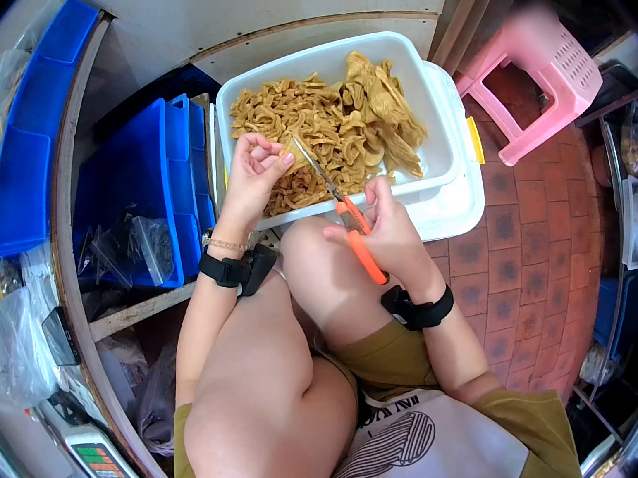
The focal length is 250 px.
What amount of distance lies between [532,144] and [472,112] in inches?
10.21

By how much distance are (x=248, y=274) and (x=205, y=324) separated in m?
0.088

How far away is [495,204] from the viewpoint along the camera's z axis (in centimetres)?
72.2

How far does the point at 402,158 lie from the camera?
1.378ft

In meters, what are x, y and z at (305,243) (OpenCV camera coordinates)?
(-0.020, 0.007, 0.364)

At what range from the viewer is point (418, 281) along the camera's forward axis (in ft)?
0.898

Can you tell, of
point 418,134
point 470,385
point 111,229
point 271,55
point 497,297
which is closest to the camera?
point 470,385

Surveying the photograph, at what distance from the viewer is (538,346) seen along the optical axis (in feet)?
2.306

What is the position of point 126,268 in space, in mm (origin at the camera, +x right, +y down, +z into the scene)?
(-446, 65, 461)

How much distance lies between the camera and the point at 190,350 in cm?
25.2

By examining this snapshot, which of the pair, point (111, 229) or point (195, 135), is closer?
point (111, 229)

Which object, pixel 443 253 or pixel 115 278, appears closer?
pixel 115 278

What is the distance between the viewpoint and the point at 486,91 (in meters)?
0.548

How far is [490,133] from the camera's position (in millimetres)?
684

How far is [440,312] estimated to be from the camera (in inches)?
10.82

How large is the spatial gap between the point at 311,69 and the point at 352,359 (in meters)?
0.542

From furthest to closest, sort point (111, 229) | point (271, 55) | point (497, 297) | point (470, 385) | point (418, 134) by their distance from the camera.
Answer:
point (497, 297), point (271, 55), point (111, 229), point (418, 134), point (470, 385)

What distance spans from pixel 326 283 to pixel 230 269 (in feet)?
0.442

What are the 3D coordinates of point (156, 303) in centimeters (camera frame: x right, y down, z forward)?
(-28.6, 11.1, 36.9)

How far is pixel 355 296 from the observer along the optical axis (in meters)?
0.342

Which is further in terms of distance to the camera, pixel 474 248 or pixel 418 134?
pixel 474 248

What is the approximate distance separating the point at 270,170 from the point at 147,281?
17.17 inches

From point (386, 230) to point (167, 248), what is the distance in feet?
1.301
